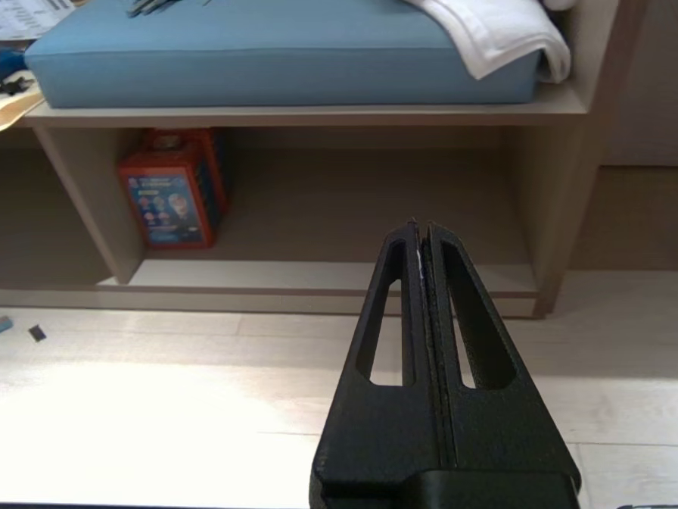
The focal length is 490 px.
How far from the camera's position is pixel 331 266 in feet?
3.170

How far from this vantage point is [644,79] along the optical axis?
106.8 centimetres

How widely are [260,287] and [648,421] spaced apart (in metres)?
0.705

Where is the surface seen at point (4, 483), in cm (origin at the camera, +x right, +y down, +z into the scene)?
(-51.0, 35.1, 78.5)

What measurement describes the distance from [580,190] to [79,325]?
3.149 ft

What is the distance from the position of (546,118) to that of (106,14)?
26.60 inches

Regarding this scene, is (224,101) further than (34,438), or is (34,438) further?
(34,438)

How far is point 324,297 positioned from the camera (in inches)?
36.98

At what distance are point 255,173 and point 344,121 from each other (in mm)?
561

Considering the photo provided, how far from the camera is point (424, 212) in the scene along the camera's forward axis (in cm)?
105.7

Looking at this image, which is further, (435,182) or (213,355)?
(435,182)

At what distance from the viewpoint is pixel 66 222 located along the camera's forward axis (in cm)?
113.9

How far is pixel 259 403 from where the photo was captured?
0.847 meters

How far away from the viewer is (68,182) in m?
0.830

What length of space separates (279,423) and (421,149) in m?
0.748

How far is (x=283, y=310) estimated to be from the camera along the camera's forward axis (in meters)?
0.981

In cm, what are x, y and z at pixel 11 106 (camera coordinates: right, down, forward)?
(-47.0, -21.3, 74.7)

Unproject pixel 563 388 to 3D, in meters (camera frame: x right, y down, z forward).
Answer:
(0.383, 0.229, 0.809)

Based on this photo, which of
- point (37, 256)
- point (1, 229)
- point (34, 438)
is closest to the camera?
point (34, 438)

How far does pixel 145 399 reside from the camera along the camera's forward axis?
0.875 metres

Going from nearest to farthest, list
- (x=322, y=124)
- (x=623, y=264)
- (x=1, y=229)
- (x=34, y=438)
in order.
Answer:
1. (x=322, y=124)
2. (x=34, y=438)
3. (x=623, y=264)
4. (x=1, y=229)

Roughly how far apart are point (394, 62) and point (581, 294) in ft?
1.967

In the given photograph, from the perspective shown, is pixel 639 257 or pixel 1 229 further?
pixel 1 229
